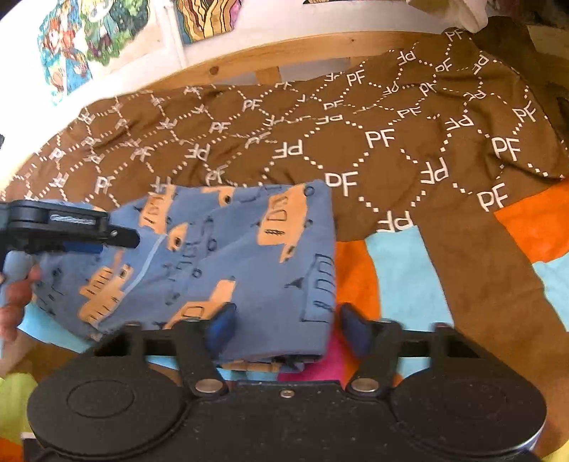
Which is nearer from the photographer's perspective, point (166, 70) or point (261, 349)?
point (261, 349)

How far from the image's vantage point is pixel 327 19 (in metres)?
0.399

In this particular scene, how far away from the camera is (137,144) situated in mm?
360

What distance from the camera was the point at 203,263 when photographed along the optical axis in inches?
8.58

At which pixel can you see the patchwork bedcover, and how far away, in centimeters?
[402,263], 18.0 centimeters

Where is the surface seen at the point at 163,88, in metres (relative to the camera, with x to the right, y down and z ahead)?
(-0.276, -0.345, 0.458)

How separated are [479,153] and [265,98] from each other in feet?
1.196

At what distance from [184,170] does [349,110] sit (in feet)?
0.791

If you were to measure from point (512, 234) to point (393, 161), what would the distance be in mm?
136

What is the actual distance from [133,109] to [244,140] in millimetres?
260

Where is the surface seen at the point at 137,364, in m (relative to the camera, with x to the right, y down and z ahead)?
(-0.041, 0.032, 0.058)

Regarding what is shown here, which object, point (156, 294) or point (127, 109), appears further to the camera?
point (127, 109)

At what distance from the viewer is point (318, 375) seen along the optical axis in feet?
0.417

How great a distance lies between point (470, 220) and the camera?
0.185 meters

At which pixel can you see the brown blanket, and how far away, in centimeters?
[356, 142], 26.1 centimeters

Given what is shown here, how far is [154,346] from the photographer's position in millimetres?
73

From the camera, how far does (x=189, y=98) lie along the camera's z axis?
41.6cm

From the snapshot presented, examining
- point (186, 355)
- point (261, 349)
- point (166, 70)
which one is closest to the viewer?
point (186, 355)

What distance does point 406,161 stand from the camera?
0.782 ft
